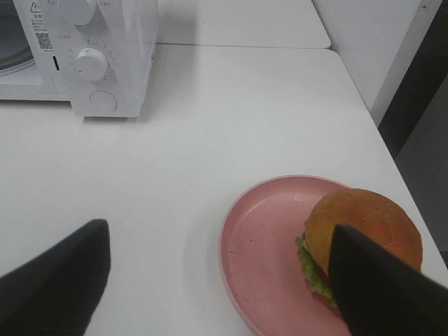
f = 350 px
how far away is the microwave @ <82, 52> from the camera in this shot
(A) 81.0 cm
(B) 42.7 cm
B
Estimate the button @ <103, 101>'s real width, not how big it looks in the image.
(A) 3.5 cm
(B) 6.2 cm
A
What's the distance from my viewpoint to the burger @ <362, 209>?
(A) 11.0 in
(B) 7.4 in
A
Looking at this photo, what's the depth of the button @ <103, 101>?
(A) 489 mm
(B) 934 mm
A
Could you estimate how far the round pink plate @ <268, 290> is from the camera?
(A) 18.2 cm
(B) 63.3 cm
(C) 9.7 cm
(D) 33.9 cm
D
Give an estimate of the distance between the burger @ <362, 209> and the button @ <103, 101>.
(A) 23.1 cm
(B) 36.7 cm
B
